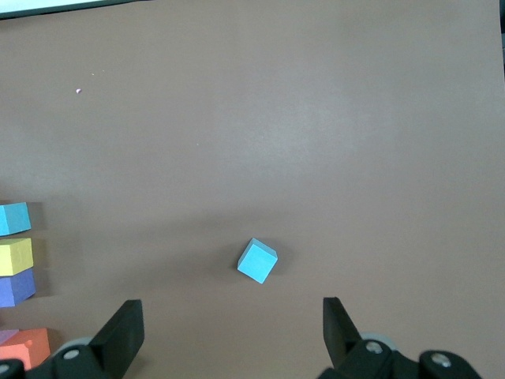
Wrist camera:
1. Compared to 4 cm, is the light blue cube at pixel [258, 260] wider?
Yes.
2. What distance is there between the light blue block at pixel [14, 219] and the yellow block at pixel [16, 257]? Reply in plain English.
From the light blue block at pixel [14, 219] to the yellow block at pixel [16, 257] it is 7.8 cm.
